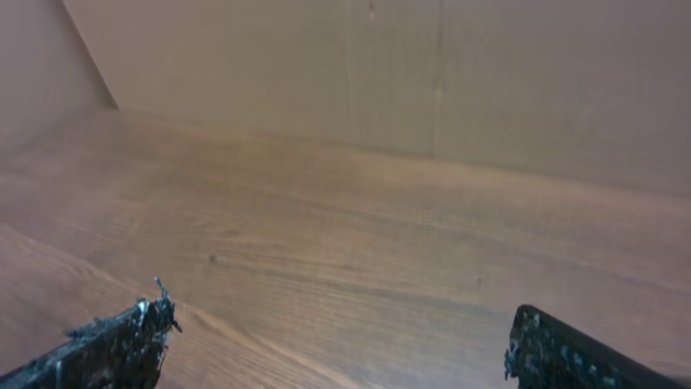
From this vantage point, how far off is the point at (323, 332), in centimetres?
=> 37.4 cm.
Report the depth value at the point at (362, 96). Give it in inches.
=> 23.1 in.
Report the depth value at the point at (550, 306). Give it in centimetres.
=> 36.6 cm.
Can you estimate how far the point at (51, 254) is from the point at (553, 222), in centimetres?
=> 71.4 cm.
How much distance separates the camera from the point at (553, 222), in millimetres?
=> 453 mm.
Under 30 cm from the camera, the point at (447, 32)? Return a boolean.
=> False
